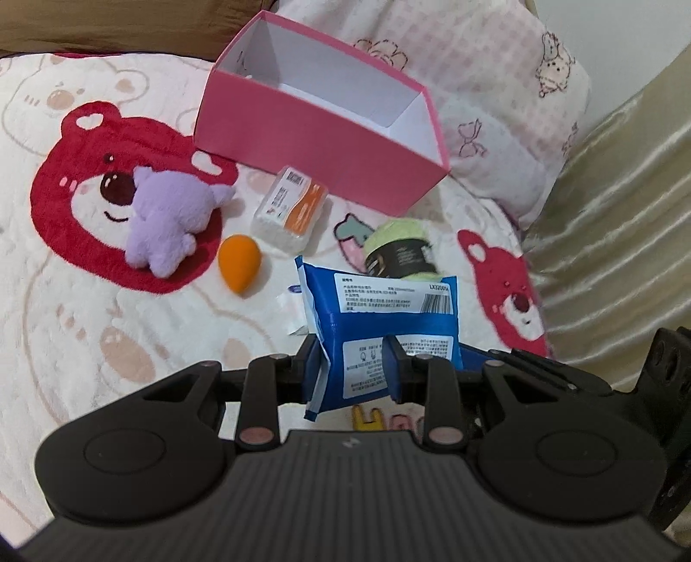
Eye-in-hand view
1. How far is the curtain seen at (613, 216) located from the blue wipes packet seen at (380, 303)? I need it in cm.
88.9 cm
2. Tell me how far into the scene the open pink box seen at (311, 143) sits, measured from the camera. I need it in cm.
32.2 cm
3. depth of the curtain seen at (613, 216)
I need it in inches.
25.6 in
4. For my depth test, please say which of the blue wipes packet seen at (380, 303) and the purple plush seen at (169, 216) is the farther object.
The purple plush
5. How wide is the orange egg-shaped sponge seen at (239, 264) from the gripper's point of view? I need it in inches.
1.6 in
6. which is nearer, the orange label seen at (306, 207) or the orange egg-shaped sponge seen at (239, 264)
The orange egg-shaped sponge
